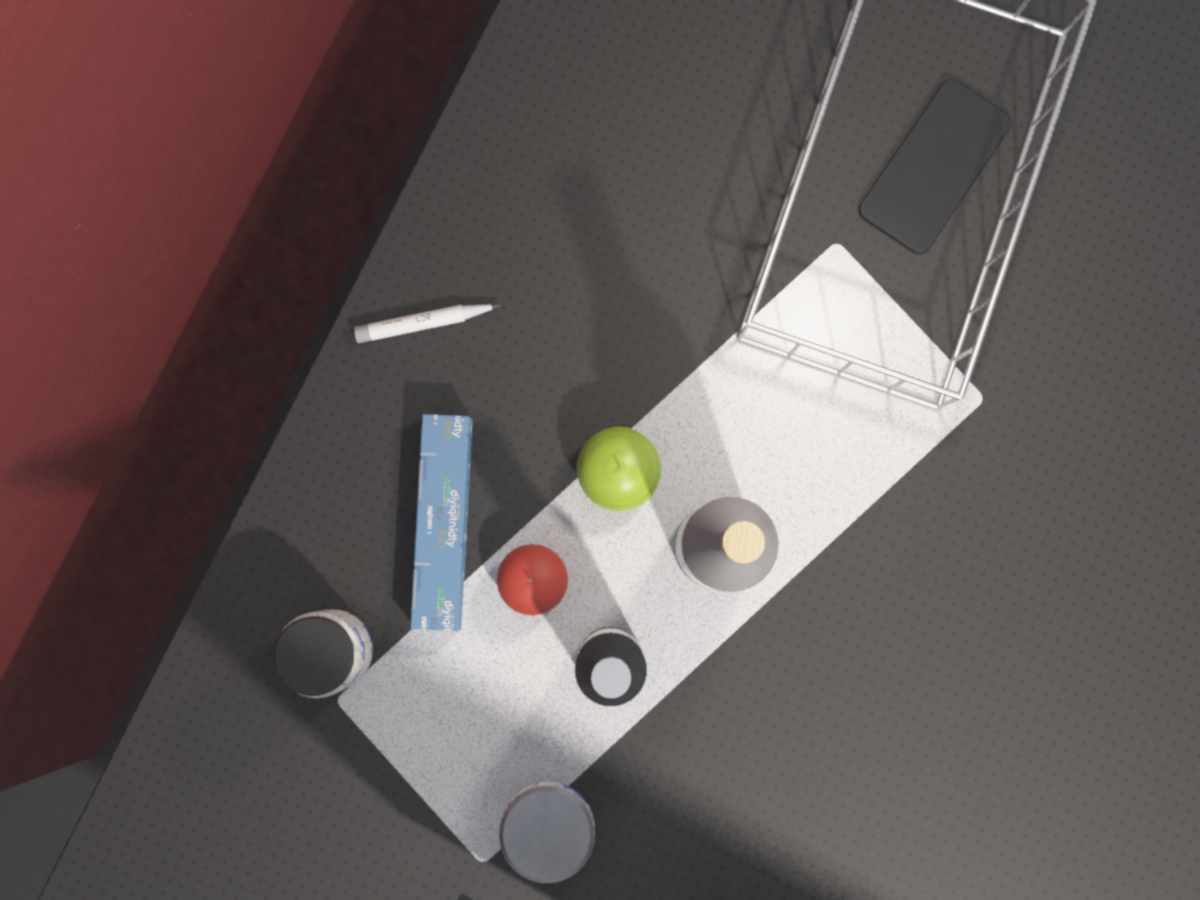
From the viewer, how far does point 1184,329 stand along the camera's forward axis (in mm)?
1437

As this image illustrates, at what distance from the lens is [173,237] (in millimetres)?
1469

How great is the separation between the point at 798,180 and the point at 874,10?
22.7 centimetres

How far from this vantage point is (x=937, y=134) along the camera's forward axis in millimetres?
1443

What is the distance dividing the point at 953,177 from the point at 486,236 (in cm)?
43.7

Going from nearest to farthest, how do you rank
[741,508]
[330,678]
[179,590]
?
[741,508] → [330,678] → [179,590]

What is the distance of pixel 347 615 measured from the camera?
139.1 cm

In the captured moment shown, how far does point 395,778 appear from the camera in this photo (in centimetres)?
141.0

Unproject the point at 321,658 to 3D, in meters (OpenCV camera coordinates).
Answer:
(-0.236, 0.177, 1.318)

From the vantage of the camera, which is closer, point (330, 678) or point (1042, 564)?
point (330, 678)

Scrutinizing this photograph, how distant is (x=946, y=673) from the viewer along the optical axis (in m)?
1.415

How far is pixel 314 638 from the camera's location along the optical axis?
1319 millimetres

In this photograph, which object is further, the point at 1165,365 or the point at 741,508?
the point at 1165,365

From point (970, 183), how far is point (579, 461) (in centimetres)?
44.8

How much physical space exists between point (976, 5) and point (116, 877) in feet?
3.699

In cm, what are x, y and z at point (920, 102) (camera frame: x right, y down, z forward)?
(30.0, -32.5, 145.4)

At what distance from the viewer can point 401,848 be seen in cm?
140.6
